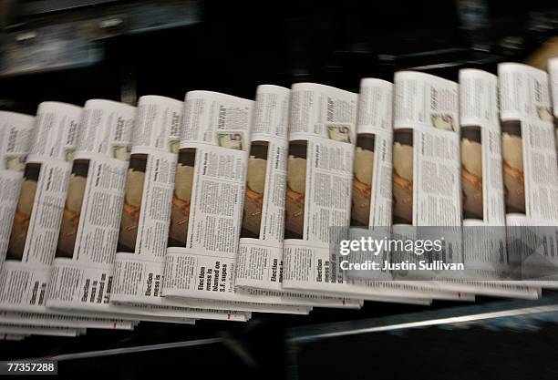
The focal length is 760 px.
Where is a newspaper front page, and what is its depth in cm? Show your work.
Location: (484, 190)
Edges: (475, 69), (490, 293)
Size in pixels = √((490 − 475)² + (293 − 69)²) = 225 px
Actual size ≈ 32.0 cm
Depth = focal length × actual size / size in pixels = 760 × 32.0 / 225 = 108.1 cm
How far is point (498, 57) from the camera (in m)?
1.217
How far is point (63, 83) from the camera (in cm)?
121.8
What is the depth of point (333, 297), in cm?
107.0
